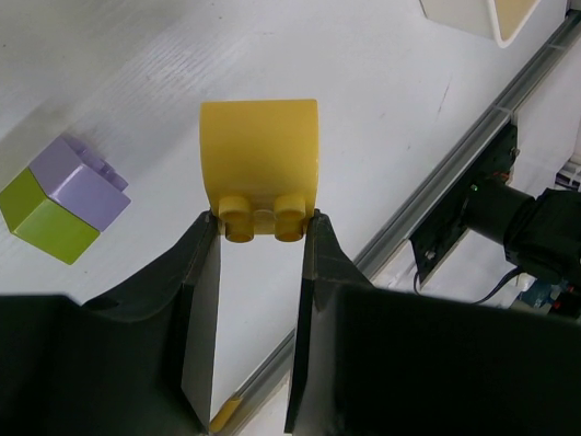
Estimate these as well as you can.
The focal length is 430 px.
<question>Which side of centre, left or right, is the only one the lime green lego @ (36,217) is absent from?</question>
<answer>right</answer>
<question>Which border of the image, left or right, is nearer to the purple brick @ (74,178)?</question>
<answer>left</answer>
